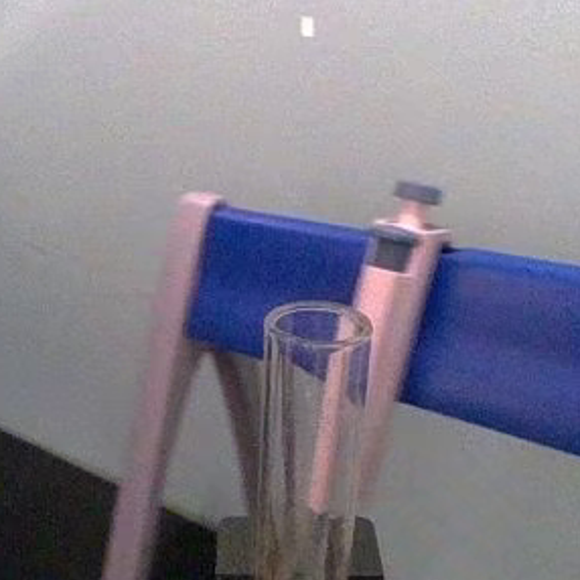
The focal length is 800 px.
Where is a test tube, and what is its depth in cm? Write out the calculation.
Position in the image: (325, 495)
Edge pixels: (259, 499), (354, 505)
Size in the image = sqrt((354 - 259)^2 + (505 - 499)^2) = 95 px
True size ≈ 1.6 cm
Distance = focal length * true size / size in the image = 800 * 1.6 / 95 = 13.5 cm
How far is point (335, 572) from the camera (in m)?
0.134
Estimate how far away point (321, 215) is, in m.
0.490
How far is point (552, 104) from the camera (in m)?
0.392
